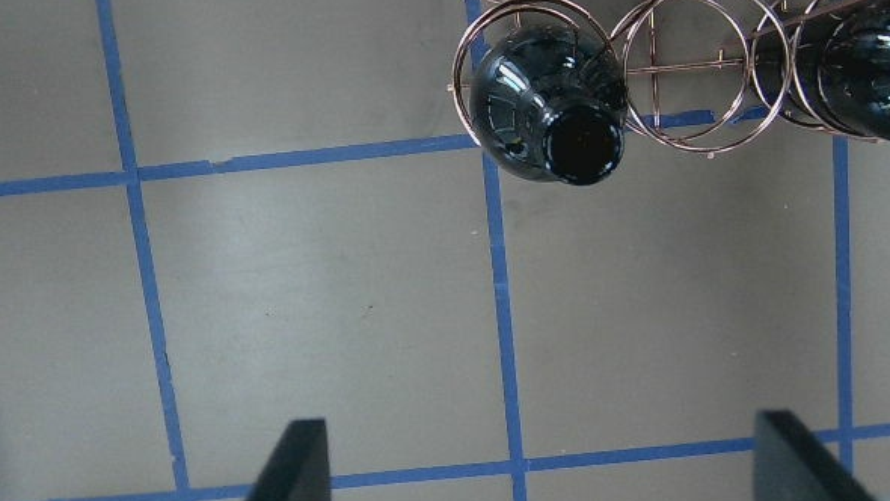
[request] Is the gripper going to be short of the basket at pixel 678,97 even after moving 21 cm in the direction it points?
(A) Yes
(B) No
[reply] A
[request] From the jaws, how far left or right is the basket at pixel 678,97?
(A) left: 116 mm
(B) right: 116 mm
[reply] B
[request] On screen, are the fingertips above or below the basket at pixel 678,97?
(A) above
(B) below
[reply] B
